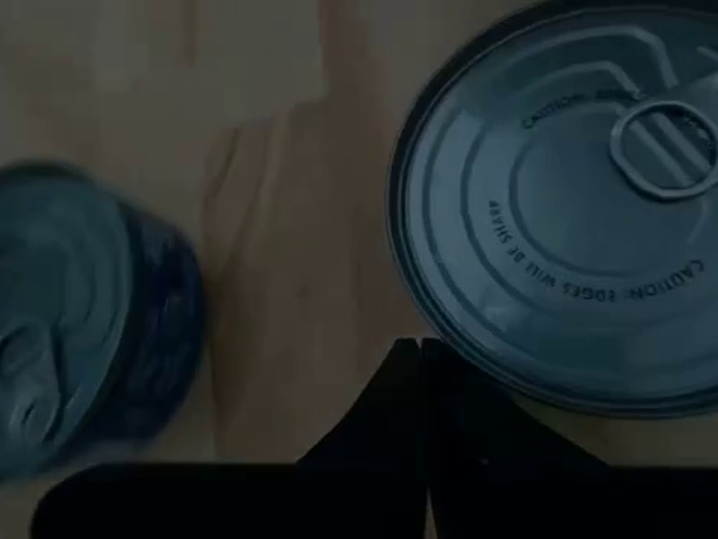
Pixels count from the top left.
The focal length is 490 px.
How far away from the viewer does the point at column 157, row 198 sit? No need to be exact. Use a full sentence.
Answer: The distance from the camera to the point at column 157, row 198 is 17 centimeters.
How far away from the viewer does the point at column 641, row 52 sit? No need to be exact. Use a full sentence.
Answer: The distance from the camera to the point at column 641, row 52 is 10 centimeters.
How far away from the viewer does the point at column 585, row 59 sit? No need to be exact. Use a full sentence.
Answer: The distance from the camera to the point at column 585, row 59 is 10 centimeters.
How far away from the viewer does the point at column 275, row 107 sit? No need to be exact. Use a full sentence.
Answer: The distance from the camera to the point at column 275, row 107 is 16 centimeters.
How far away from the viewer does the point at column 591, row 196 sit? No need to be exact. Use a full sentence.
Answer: The distance from the camera to the point at column 591, row 196 is 10 centimeters.
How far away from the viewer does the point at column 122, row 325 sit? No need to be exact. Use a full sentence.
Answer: The distance from the camera to the point at column 122, row 325 is 12 centimeters.
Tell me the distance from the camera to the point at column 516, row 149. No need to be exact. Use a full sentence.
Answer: The point at column 516, row 149 lies at roughly 11 centimeters from the camera.
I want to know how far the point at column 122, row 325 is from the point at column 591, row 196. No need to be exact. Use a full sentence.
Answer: A straight line from the point at column 122, row 325 to the point at column 591, row 196 would be 11 centimeters long.
